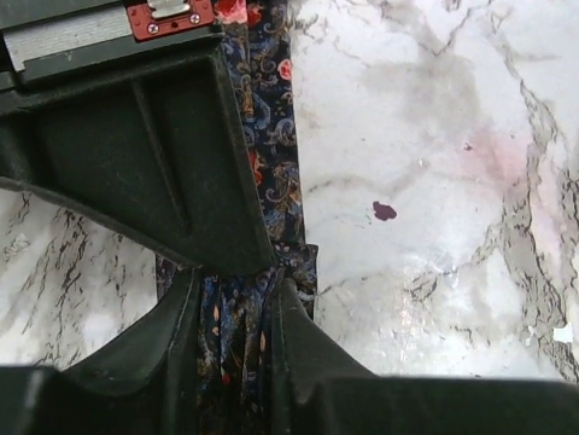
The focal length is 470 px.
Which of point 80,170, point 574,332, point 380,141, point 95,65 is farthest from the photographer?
point 380,141

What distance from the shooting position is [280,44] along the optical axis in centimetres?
21.1

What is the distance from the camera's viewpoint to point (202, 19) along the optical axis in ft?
0.364

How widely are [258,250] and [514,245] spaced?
103mm

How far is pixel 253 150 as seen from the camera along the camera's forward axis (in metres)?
0.185

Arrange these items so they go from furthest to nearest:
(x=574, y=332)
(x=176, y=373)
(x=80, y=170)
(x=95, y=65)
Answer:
(x=574, y=332) > (x=80, y=170) > (x=95, y=65) > (x=176, y=373)

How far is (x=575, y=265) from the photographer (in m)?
0.184

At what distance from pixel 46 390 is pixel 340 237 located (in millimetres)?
155

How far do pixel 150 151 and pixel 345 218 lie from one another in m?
0.082

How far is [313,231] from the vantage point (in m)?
0.183

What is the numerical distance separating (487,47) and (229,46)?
0.123 meters

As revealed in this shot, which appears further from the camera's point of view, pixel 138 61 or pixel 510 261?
pixel 510 261

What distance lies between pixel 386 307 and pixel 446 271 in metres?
0.028

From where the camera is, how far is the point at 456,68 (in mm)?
224

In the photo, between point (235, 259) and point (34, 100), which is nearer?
point (34, 100)

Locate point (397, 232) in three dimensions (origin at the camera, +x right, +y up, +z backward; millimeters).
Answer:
(41, -6, -185)

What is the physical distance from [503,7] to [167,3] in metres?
0.199

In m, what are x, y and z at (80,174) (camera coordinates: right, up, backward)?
(-0.061, 0.012, -0.134)

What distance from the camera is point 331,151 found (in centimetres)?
19.9

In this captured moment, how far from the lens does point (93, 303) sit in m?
0.164

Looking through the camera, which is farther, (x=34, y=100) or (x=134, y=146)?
(x=134, y=146)

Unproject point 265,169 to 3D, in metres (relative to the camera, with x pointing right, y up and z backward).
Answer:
(-0.009, 0.018, -0.183)

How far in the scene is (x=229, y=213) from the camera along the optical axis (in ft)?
0.472
